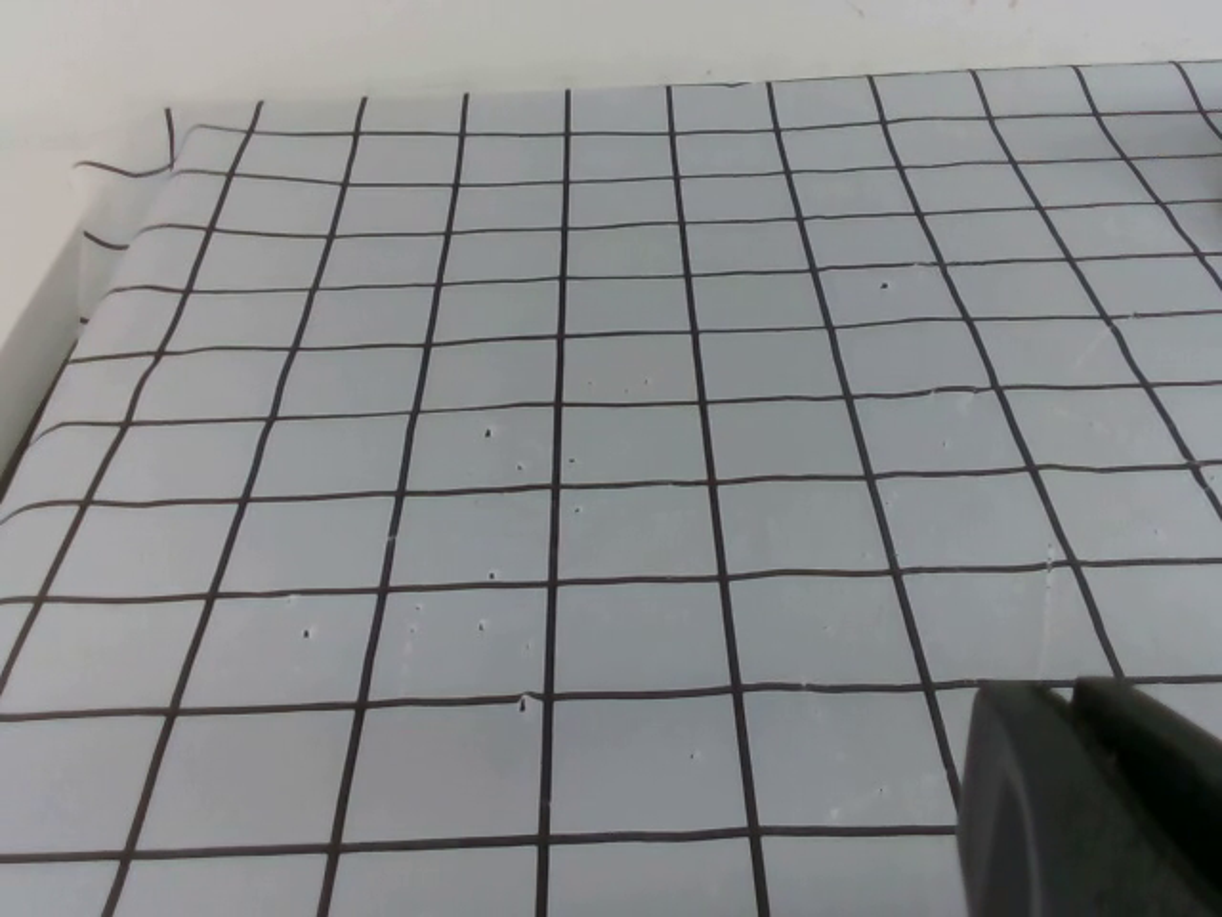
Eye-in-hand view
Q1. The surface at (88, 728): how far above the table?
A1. approx. 0.0cm

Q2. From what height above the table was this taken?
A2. approx. 32.4cm

